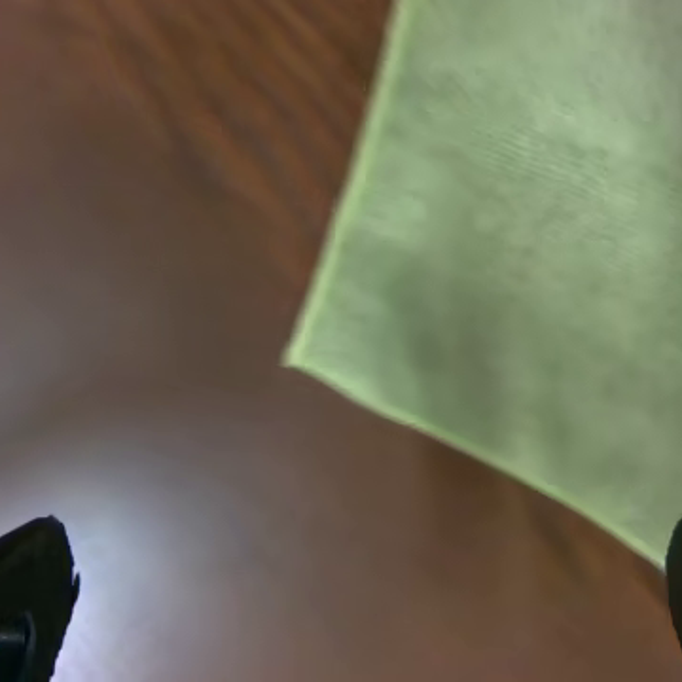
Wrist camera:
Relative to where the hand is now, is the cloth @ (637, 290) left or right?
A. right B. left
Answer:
A. right
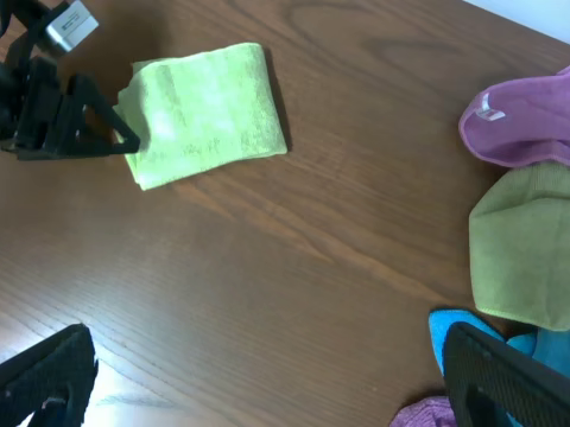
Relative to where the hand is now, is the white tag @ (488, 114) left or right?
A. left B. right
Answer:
B. right
